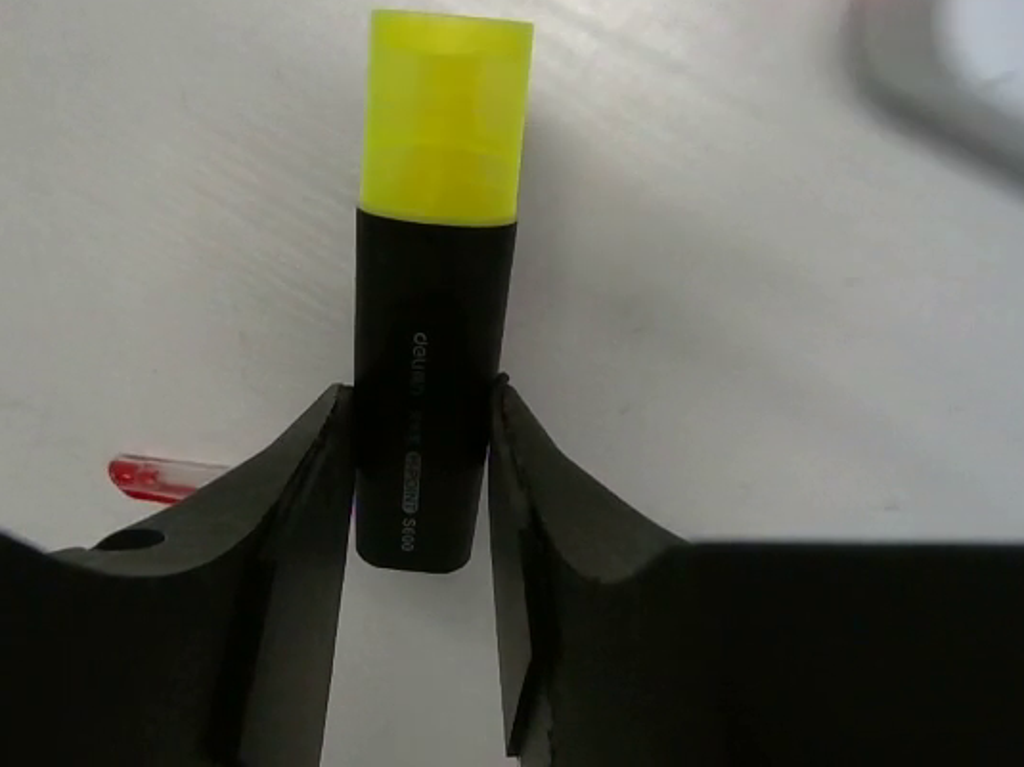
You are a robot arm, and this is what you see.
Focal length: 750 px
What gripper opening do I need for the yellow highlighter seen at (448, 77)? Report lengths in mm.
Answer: 26mm.
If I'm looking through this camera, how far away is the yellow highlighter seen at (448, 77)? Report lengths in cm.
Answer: 11cm.
